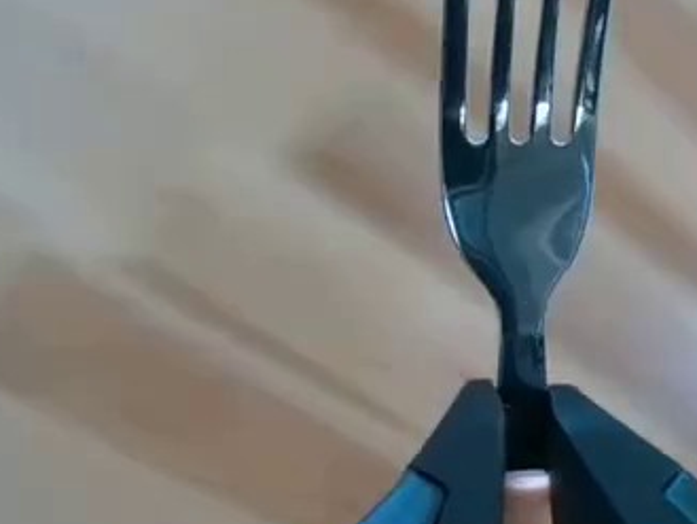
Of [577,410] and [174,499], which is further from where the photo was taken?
[174,499]

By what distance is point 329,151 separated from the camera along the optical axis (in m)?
0.199

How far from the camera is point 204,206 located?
0.196 meters

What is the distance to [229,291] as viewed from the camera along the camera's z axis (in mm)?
200

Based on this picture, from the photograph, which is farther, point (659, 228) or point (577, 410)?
point (659, 228)

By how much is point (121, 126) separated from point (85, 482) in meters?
0.097

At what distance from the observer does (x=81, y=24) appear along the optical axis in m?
0.189

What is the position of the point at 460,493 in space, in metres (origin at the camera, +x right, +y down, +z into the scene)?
(0.011, 0.023, 0.067)

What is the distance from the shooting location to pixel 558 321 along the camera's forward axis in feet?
0.697

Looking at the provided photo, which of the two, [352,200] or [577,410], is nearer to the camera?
[577,410]

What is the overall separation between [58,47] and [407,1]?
0.091 m

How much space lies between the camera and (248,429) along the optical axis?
0.204 m

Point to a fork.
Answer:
[522, 147]

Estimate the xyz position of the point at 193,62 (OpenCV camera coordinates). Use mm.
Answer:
(-39, -52, 192)

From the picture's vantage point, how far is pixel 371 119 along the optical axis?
199 millimetres

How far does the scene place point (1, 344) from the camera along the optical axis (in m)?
0.194

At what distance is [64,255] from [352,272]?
0.075 metres

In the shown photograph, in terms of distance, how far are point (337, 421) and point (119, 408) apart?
60 mm
